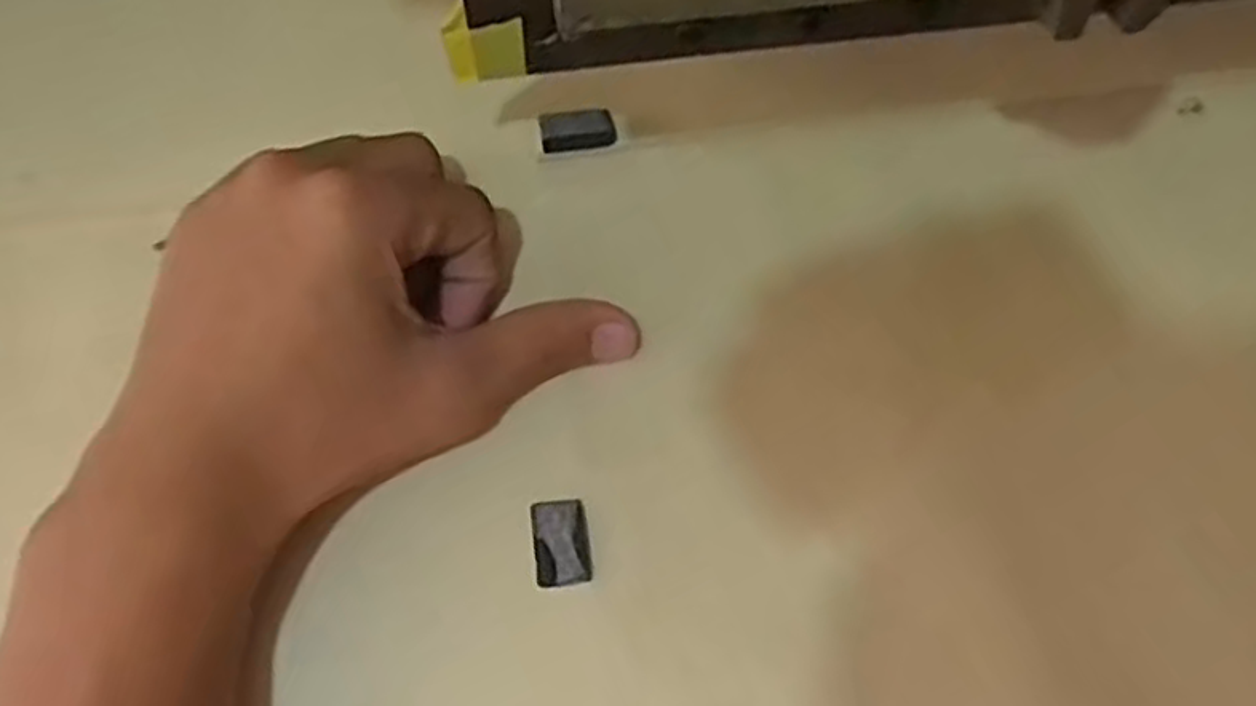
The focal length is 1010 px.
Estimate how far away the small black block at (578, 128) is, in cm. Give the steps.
Edge pixels: (540, 135), (616, 126)
Actual size ≈ 2.5 cm
Size in the image = √((616 − 540)² + (135 − 126)²) = 77 px
Distance from the camera = focal length × actual size ÷ size in the image = 1010 × 2.5 ÷ 77 = 32.8 cm
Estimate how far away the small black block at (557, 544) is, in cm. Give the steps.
Edge pixels: (557, 500), (565, 586)
Actual size ≈ 2.3 cm
Size in the image = √((565 − 557)² + (586 − 500)²) = 86 px
Distance from the camera = focal length × actual size ÷ size in the image = 1010 × 2.3 ÷ 86 = 27.0 cm
